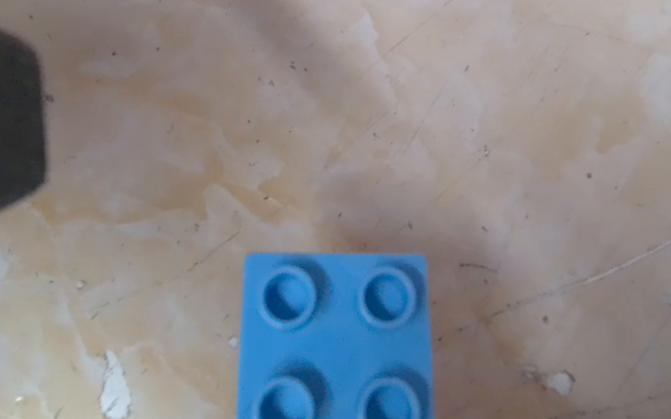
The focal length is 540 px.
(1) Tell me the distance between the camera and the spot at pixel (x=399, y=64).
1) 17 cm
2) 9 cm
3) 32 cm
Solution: 1) 17 cm
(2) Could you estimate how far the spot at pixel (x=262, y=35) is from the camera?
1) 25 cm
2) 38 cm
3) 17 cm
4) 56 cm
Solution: 3) 17 cm
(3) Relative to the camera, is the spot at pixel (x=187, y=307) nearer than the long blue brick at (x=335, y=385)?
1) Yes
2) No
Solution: 2) No
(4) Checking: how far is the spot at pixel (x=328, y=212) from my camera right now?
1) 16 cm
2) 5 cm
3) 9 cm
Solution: 1) 16 cm
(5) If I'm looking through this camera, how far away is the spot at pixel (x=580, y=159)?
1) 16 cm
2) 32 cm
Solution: 1) 16 cm
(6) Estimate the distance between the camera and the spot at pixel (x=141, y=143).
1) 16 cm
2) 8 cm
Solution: 1) 16 cm
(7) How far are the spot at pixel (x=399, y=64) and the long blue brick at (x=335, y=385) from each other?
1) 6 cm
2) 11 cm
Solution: 2) 11 cm
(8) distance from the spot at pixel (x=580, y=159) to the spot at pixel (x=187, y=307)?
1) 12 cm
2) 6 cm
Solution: 1) 12 cm
